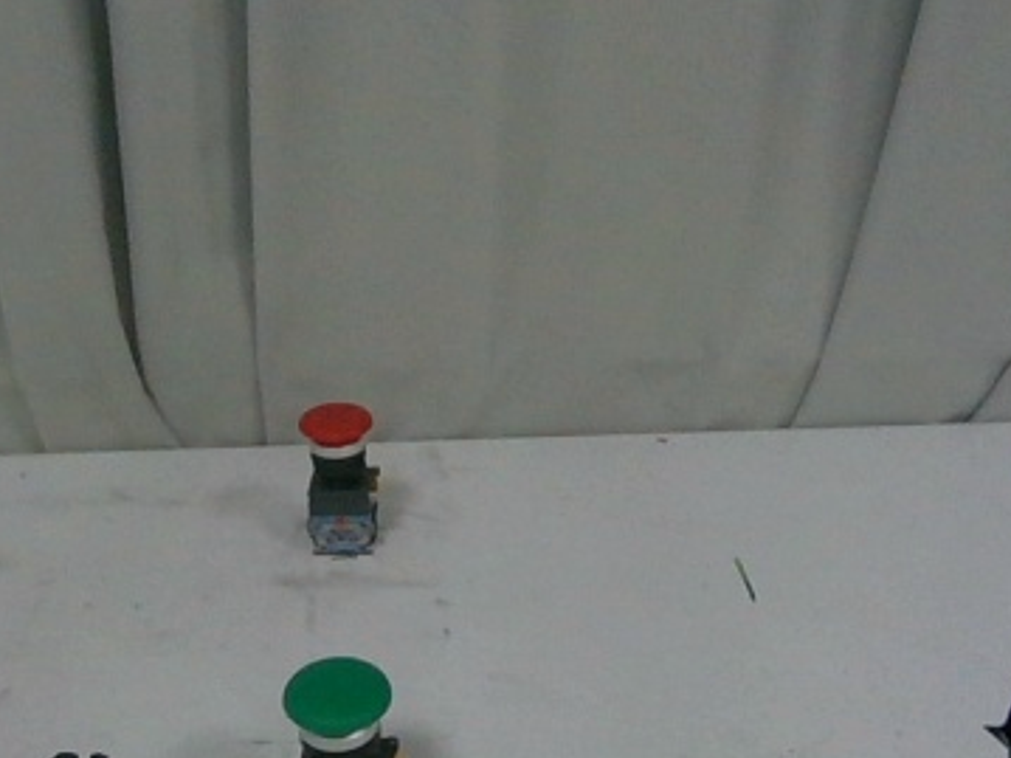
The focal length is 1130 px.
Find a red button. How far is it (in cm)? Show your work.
Location: (333, 424)
Edges: (299, 425), (370, 425)
Apparent span = 370 - 299 = 71 px
Physical span: about 3.6 cm
Depth = focal length * physical span / apparent span = 1130 * 3.6 / 71 = 57.3 cm
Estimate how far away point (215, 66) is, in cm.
55.8
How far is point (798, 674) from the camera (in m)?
0.510
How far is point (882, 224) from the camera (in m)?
0.610
